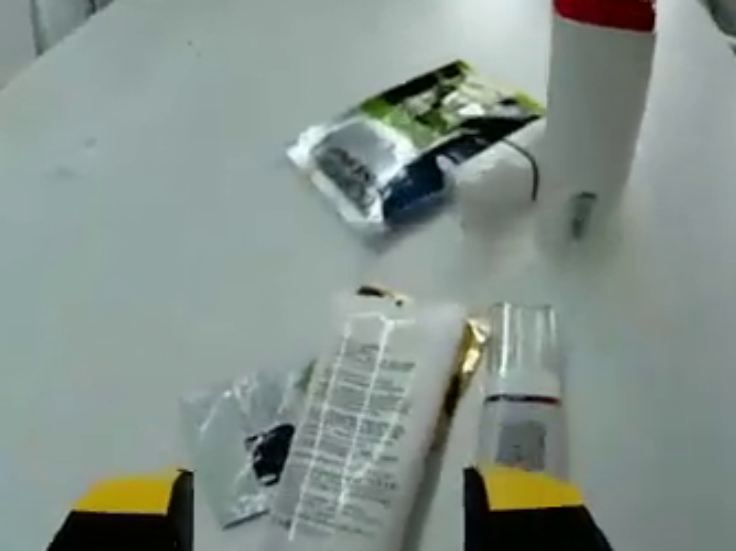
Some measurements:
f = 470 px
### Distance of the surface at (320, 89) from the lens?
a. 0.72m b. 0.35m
b. 0.35m

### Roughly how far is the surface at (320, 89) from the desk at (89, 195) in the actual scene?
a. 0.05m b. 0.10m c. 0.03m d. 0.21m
d. 0.21m

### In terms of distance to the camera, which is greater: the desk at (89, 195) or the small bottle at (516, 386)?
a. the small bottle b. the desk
b. the desk

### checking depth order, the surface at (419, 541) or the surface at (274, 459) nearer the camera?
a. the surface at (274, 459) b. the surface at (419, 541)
b. the surface at (419, 541)

